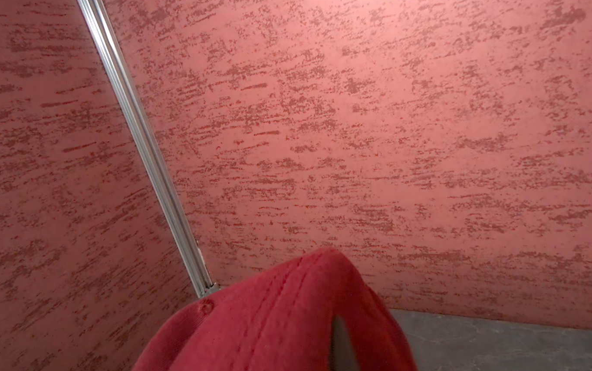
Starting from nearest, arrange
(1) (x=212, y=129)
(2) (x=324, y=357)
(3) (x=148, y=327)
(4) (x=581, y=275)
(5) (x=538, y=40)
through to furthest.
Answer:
1. (2) (x=324, y=357)
2. (5) (x=538, y=40)
3. (4) (x=581, y=275)
4. (1) (x=212, y=129)
5. (3) (x=148, y=327)

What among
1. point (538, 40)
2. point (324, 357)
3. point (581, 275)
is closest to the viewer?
point (324, 357)

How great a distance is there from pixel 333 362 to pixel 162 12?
0.70 metres

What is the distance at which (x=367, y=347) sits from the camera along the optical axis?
4.07 inches

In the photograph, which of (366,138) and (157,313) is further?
(157,313)

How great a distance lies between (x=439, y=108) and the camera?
16.53 inches

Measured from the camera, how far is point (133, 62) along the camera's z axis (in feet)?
2.31

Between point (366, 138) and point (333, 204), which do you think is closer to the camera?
point (366, 138)

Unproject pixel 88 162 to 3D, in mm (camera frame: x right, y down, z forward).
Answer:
(-442, -49, 682)

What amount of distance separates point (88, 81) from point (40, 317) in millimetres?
447

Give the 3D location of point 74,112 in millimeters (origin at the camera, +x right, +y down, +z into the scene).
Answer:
(-459, -144, 662)

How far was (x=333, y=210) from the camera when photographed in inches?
23.43

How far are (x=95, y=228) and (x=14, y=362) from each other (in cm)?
23.7

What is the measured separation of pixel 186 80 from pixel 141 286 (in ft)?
1.58

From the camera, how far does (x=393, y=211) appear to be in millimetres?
529

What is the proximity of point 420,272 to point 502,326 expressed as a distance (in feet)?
0.52

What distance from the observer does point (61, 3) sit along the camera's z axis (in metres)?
0.64

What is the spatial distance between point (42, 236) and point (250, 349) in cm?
72.2

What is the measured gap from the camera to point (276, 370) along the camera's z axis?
2.60 inches

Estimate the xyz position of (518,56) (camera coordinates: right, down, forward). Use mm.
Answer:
(294, -158, 349)

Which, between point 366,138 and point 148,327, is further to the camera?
point 148,327

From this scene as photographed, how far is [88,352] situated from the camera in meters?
0.68

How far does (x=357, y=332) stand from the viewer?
0.10 meters
